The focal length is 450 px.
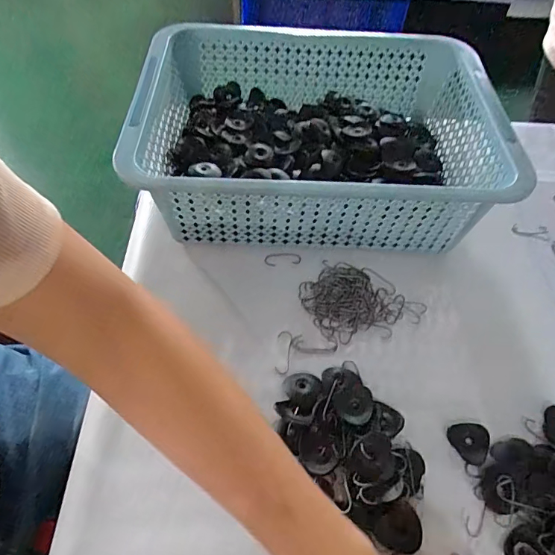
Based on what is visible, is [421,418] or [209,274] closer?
[421,418]

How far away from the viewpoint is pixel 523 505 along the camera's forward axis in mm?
354

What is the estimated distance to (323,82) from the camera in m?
0.61

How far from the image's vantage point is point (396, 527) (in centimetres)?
34.4

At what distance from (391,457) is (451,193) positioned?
23.5cm

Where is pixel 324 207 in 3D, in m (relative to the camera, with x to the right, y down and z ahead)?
(0.046, -0.068, 0.433)

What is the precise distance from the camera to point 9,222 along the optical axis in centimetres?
21.9

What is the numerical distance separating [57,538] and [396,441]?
0.901 ft

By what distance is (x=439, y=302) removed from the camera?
470 mm

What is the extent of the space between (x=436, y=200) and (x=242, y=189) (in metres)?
0.18

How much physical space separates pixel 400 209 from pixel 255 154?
0.612 ft

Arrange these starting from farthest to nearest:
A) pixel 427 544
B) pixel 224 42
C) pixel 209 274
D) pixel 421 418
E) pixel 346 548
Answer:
pixel 224 42, pixel 209 274, pixel 421 418, pixel 427 544, pixel 346 548

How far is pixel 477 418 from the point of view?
0.40 meters

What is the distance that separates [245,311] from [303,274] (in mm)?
77

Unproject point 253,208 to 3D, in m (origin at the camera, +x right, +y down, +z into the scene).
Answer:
(-0.024, -0.067, 0.433)

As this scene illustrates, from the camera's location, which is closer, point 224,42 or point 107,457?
point 107,457

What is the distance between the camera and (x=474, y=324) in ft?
1.50

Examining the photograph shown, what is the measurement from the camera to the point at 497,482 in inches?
14.39

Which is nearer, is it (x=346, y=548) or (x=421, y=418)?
(x=346, y=548)

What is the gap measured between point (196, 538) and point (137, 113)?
1.308ft

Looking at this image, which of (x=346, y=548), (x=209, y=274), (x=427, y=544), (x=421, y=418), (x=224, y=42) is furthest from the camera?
(x=224, y=42)

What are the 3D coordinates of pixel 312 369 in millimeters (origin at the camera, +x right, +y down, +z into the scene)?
(33, 86, 419)

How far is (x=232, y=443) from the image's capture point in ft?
0.88
